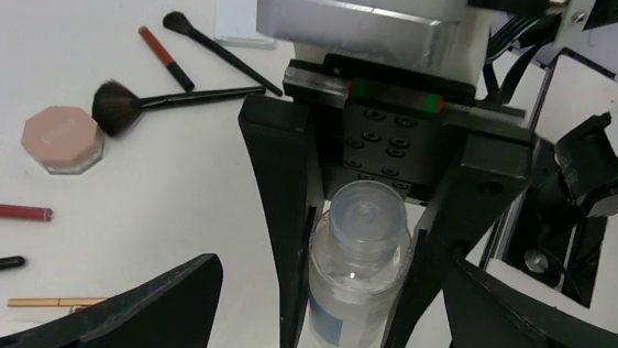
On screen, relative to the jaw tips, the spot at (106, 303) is lower.
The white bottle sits 1.5 centimeters from the gripper's fingertips.
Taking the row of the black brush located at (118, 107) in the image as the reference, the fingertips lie below it.
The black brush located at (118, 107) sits 40.5 centimeters from the gripper's fingertips.
